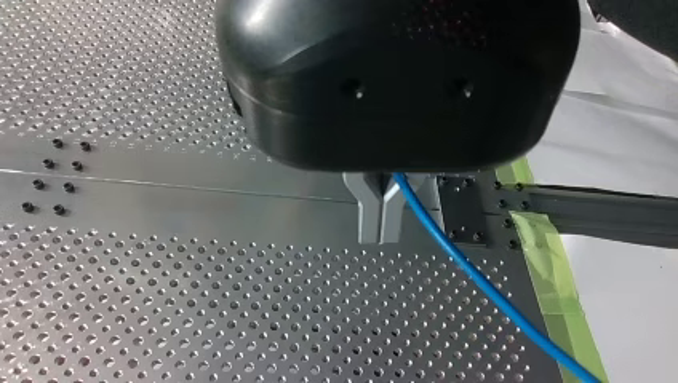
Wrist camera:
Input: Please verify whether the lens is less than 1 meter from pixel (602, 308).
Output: yes
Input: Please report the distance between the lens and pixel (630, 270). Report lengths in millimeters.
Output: 581 millimeters
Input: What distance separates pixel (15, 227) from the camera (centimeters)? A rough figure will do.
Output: 49 centimeters
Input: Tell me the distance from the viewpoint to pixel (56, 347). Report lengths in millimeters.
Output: 426 millimeters
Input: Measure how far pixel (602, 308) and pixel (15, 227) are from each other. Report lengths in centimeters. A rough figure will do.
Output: 62 centimeters
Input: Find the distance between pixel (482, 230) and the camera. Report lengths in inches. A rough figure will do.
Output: 23 inches
